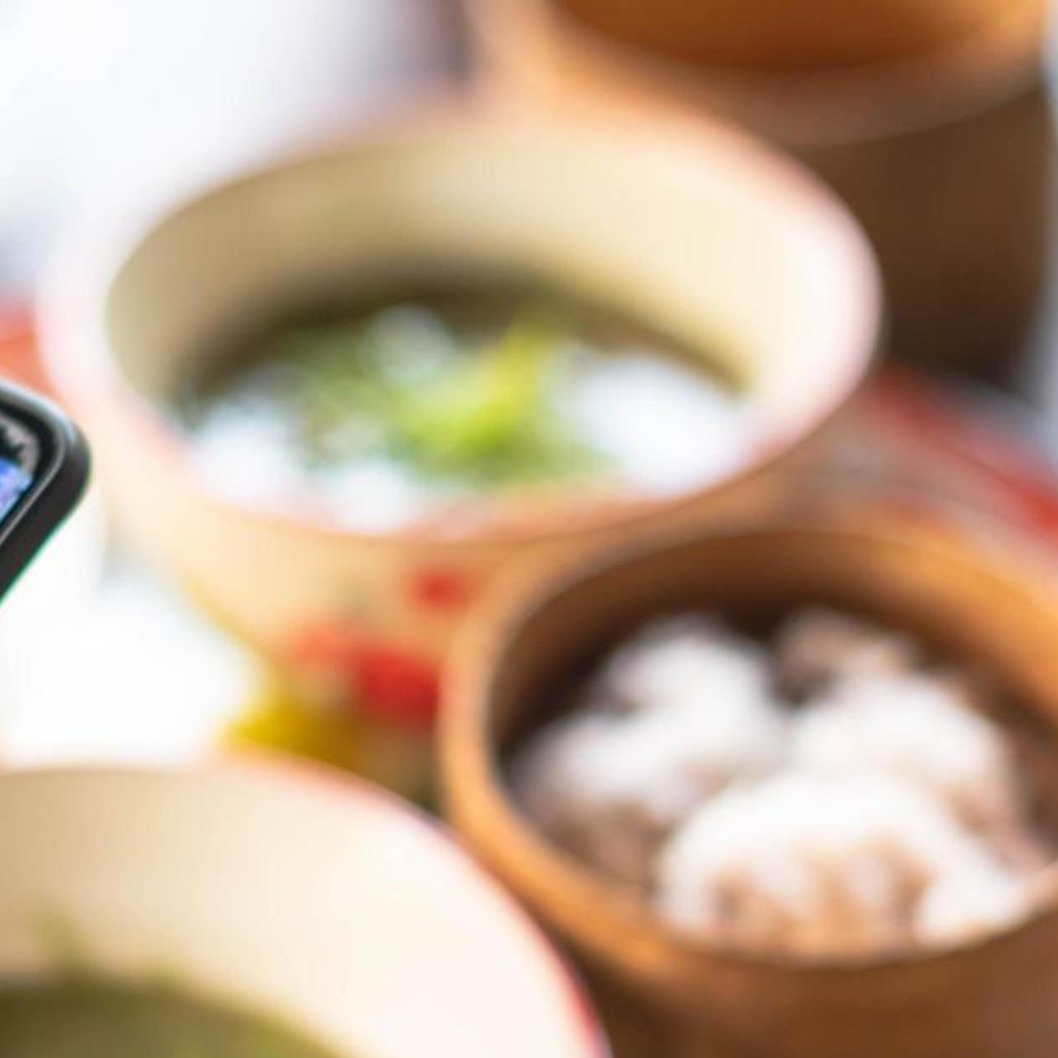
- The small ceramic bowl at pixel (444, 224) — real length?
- About 13.6 cm.
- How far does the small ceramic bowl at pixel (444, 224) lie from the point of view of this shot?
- It's 62.9 cm away.
